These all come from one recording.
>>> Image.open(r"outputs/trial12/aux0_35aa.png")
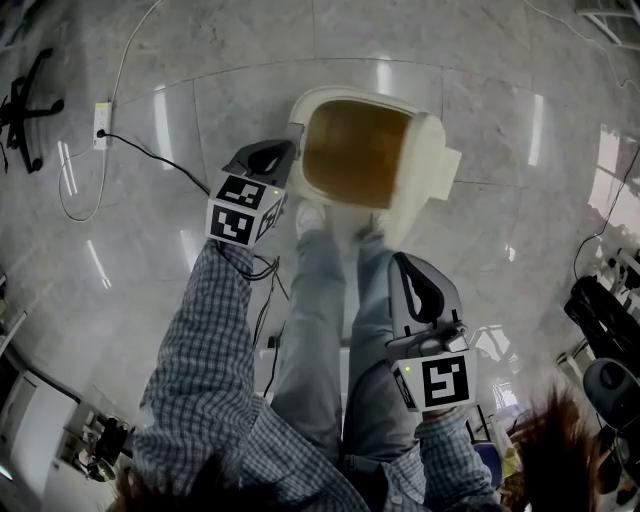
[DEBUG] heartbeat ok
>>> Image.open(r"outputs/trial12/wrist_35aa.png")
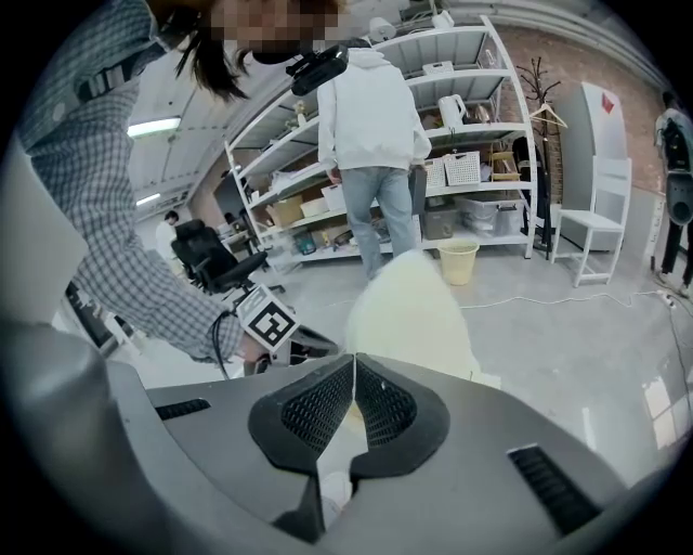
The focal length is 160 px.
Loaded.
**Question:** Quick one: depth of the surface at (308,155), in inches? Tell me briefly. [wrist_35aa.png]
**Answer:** Somewhere near 72 inches.

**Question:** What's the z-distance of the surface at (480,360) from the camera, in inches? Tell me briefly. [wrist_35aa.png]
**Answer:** About 22 inches from the camera.

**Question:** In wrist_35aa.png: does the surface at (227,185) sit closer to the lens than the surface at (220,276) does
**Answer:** no

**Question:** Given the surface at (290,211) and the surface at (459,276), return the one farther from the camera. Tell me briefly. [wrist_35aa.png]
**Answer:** Farther: the surface at (290,211)

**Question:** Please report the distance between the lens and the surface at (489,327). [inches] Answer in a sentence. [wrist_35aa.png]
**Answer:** The camera is 26 inches from the surface at (489,327).

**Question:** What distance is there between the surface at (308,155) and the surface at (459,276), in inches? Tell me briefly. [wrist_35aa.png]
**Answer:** Just about 89 inches.

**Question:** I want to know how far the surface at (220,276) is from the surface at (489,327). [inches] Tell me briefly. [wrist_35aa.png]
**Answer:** Approximately 75 inches.

